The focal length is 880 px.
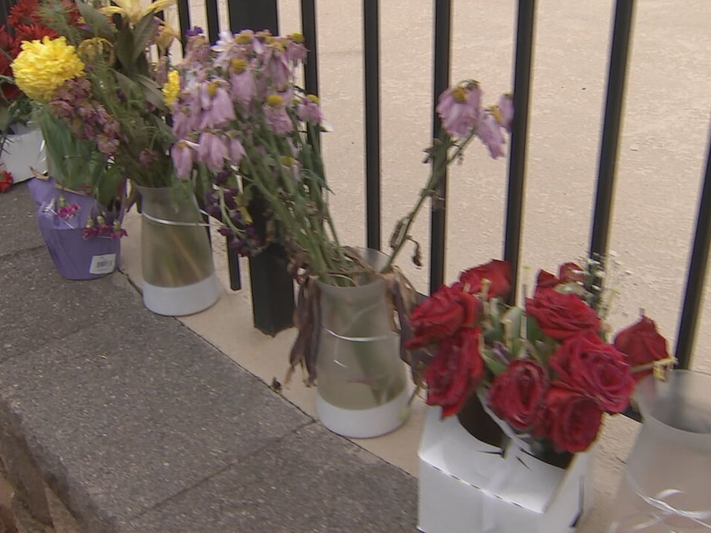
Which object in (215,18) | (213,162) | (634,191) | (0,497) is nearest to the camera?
(213,162)

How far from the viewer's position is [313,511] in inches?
48.4

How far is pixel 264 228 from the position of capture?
5.14 ft

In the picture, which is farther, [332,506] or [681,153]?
[681,153]

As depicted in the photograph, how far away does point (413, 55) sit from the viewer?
3.53 m

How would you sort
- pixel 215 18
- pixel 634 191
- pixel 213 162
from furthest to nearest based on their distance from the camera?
pixel 634 191, pixel 215 18, pixel 213 162

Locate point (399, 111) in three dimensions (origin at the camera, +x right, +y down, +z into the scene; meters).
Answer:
(0.15, -0.53, 3.00)

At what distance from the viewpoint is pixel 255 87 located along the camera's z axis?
109 cm

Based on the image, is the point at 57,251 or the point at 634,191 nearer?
the point at 57,251

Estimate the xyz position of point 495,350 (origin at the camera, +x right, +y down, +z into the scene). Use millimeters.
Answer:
(154, 92, 964)

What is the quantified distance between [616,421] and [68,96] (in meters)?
1.06

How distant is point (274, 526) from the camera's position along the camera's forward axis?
47.5 inches

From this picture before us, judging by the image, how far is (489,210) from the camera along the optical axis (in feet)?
7.57

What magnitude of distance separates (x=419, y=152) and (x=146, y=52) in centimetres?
120

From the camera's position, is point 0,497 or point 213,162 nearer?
point 213,162

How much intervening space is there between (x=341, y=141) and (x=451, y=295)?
190 cm

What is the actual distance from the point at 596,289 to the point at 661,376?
142 mm

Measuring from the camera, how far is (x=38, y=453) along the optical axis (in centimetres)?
142

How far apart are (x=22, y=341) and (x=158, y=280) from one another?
285mm

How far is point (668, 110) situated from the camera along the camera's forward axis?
9.22 ft

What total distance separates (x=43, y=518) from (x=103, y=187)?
0.66 metres

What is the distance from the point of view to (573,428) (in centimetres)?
88

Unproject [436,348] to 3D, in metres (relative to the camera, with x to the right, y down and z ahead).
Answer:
(0.09, 0.09, 1.01)
